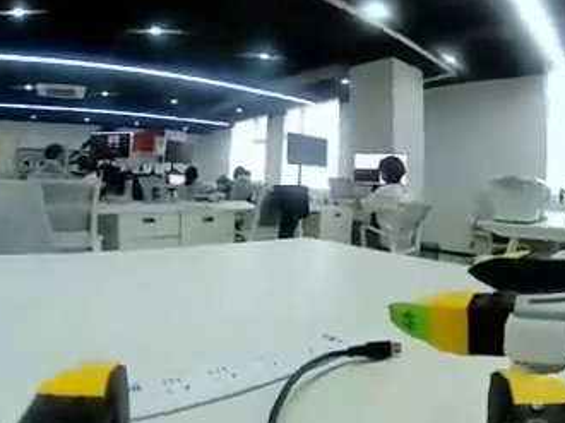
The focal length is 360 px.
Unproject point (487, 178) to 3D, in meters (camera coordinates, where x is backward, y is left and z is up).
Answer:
(-4.751, -3.031, 0.466)

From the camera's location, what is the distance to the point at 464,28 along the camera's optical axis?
355.5cm

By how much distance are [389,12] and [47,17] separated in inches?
163.72

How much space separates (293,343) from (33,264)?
22.82 inches

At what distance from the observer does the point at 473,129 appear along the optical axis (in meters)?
4.918

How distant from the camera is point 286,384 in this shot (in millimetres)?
256

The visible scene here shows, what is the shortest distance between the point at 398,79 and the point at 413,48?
1.900 feet

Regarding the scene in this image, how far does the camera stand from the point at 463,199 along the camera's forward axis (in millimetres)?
5061

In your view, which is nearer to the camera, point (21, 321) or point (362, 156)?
point (21, 321)

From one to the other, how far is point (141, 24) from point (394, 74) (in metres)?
3.338

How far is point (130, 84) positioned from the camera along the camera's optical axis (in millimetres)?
5642

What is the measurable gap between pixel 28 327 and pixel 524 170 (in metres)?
5.426

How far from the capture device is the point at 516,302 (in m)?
0.139

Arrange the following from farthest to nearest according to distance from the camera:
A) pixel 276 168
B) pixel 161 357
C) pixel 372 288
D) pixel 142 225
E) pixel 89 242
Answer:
pixel 276 168, pixel 142 225, pixel 89 242, pixel 372 288, pixel 161 357

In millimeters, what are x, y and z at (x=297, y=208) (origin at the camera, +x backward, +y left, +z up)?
(-2544, -103, 24)

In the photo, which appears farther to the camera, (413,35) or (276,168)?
(276,168)

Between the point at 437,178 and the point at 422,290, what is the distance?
541.4 cm

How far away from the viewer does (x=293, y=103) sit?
6.552 meters

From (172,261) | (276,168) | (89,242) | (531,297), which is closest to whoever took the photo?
(531,297)

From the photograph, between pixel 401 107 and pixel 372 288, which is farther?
pixel 401 107

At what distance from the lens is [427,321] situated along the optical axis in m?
0.172

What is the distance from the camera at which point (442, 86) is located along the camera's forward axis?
532.2cm

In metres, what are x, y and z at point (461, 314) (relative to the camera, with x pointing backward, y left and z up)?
(-0.155, -0.086, -0.051)
